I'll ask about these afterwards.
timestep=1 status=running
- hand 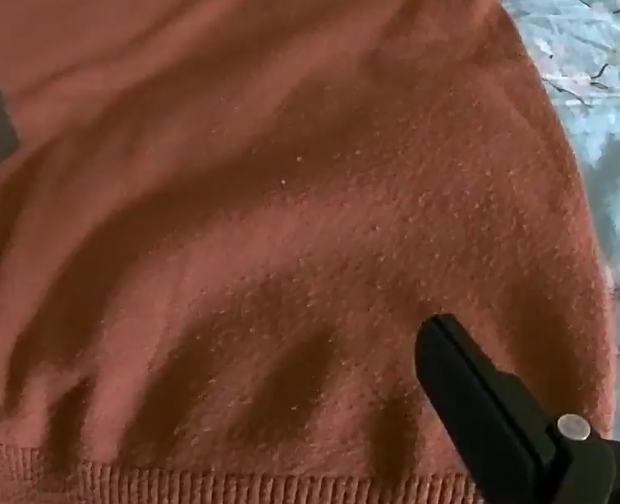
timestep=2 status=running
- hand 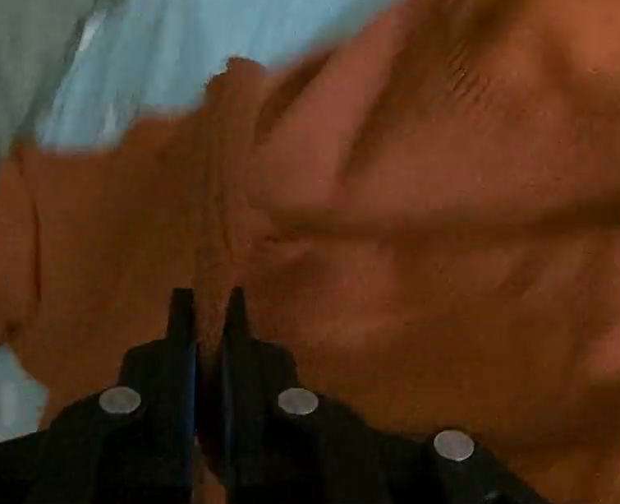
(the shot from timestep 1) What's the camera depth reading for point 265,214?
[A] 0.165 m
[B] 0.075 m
A

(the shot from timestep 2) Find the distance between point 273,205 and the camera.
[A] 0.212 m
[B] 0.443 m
A

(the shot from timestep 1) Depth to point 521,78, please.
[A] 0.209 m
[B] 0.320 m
A

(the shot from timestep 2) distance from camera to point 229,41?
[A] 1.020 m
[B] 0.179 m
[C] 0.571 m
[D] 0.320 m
D

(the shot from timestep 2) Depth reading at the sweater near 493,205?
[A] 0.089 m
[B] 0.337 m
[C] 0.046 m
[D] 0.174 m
D

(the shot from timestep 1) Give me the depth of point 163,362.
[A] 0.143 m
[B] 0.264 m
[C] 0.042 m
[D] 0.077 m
A

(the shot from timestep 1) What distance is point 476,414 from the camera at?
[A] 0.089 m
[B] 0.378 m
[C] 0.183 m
A

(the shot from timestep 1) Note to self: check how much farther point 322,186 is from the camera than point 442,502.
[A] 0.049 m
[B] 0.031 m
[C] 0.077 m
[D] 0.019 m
A

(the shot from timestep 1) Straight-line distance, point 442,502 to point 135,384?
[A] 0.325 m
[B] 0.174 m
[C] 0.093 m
C

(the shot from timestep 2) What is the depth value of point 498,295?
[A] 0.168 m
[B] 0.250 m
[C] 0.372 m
A

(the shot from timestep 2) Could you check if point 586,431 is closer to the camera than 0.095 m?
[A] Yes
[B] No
B

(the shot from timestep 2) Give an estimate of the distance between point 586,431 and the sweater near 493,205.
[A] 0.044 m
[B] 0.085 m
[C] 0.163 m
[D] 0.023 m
B

